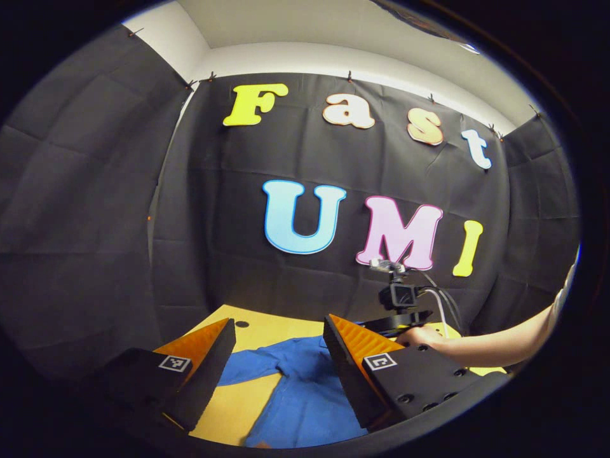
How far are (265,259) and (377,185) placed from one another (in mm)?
588

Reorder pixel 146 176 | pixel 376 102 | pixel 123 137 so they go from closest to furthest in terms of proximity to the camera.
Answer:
pixel 123 137, pixel 146 176, pixel 376 102

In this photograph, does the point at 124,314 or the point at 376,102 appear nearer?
the point at 124,314

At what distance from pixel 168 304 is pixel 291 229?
2.369ft

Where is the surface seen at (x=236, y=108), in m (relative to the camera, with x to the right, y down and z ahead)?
(-0.316, -0.691, 0.808)

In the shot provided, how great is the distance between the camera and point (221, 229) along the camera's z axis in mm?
817

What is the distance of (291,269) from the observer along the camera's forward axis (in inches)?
32.69

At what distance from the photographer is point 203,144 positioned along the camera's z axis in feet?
2.640

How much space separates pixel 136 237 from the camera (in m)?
0.625

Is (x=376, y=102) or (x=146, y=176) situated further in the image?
(x=376, y=102)

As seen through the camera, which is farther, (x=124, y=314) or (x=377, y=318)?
(x=377, y=318)

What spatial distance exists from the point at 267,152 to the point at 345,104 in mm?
498

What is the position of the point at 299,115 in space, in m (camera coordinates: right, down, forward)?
(-0.005, -0.599, 0.814)

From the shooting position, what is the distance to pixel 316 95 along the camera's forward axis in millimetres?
820

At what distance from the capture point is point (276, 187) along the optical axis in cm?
80.7

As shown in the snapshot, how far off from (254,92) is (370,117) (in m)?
0.599

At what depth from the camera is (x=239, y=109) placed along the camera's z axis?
2.649ft

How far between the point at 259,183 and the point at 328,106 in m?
0.553

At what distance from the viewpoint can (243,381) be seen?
32.0 centimetres

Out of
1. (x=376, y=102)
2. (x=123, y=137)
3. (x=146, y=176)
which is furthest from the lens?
(x=376, y=102)

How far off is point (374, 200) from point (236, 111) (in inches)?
31.88

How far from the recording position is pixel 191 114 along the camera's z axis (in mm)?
771

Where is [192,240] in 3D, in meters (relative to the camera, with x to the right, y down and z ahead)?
(-0.496, 0.058, 0.803)
